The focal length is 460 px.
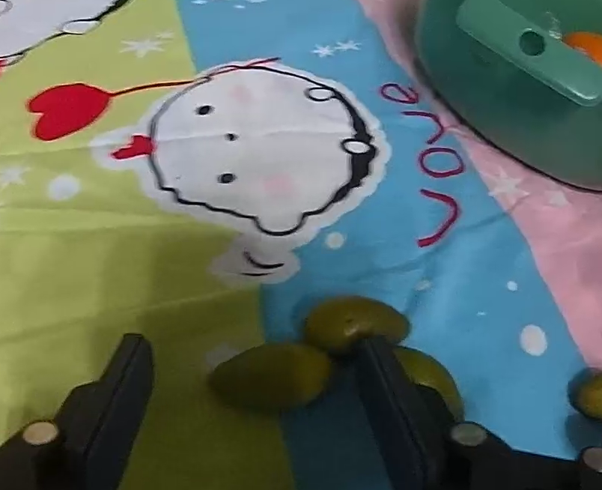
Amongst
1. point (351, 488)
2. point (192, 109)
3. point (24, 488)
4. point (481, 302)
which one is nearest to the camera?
point (24, 488)

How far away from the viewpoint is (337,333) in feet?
0.423

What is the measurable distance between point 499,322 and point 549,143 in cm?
9.4

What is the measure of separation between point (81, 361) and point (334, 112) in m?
0.155

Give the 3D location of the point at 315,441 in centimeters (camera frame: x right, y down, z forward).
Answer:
(0.5, 5.5, 12.1)

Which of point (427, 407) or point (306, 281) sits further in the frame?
point (306, 281)

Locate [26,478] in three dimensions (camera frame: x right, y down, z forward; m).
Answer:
(-0.044, 0.039, 0.058)

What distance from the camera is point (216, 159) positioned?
0.583 ft

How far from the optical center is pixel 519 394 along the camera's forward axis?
138mm

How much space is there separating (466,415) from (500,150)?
144 mm

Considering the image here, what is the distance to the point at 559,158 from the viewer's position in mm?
194

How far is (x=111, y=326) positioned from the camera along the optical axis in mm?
128

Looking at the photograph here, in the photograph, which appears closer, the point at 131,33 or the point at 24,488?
the point at 24,488

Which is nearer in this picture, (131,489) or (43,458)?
(43,458)

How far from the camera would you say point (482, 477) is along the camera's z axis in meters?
0.067

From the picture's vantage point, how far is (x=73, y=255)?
14.0cm

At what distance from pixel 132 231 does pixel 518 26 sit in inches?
6.61

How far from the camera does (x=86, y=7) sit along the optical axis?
0.791 ft

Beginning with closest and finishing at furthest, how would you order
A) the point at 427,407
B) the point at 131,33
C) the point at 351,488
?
the point at 427,407
the point at 351,488
the point at 131,33

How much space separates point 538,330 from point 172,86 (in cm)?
19.1

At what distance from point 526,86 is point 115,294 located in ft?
0.598

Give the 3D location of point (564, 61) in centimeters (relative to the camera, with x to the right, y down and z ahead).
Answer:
(10.5, -7.0, 14.8)

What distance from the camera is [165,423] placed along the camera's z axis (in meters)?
0.116
